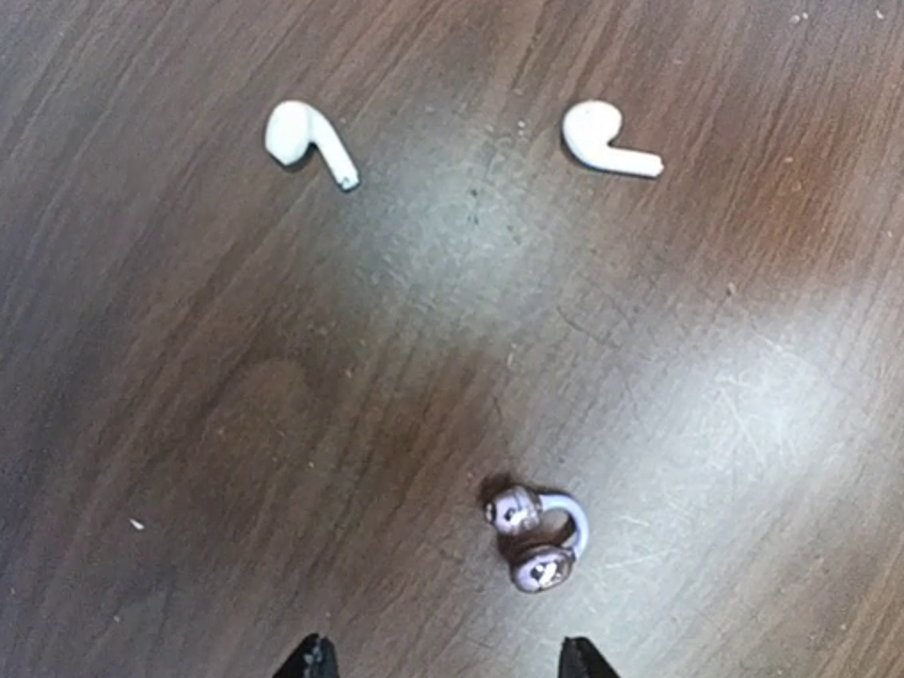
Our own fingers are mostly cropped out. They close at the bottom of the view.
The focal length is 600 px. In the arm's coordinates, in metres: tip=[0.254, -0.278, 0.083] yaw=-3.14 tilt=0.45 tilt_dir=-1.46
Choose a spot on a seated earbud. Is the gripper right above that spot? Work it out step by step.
Seated earbud: pixel (518, 508)
Going straight down, the gripper lands at: (460, 545)
Offset right in the image ≈ 0.016 m
Offset up in the image ≈ 0.013 m
Image right, in the arm's axes = (cos(yaw), sin(yaw)) = (cos(-3.14), sin(-3.14)) = (-1.000, -0.002)
Image up, in the arm's axes = (-sin(yaw), cos(yaw)) = (0.002, -1.000)
Move = offset right × image right + offset up × image up = 0.016 × (-1.000, -0.002) + 0.013 × (0.002, -1.000) = (-0.016, -0.013) m
Target = tip + move = (0.254, -0.278) + (-0.016, -0.013) = (0.238, -0.291) m
Length of the move = √((-0.016)² + (-0.013)²) = 0.021 m
Lined up (within 0.02 m)? 0.021 ≥ 0.02, so no
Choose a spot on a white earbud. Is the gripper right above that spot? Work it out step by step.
White earbud: pixel (296, 125)
Going straight down, the gripper lands at: (460, 545)
Offset right in the image ≈ -0.047 m
Offset up in the image ≈ 0.120 m
Image right, in the arm's axes = (cos(yaw), sin(yaw)) = (cos(-3.14), sin(-3.14)) = (-1.000, -0.002)
Image up, in the arm's axes = (-sin(yaw), cos(yaw)) = (0.002, -1.000)
Move = offset right × image right + offset up × image up = -0.047 × (-1.000, -0.002) + 0.120 × (0.002, -1.000) = (0.047, -0.120) m
Target = tip + move = (0.254, -0.278) + (0.047, -0.120) = (0.301, -0.398) m
Length of the move = √(0.047² + (-0.120)²) = 0.129 m
Lined up (within 0.02 m)? 0.129 ≥ 0.02, so no
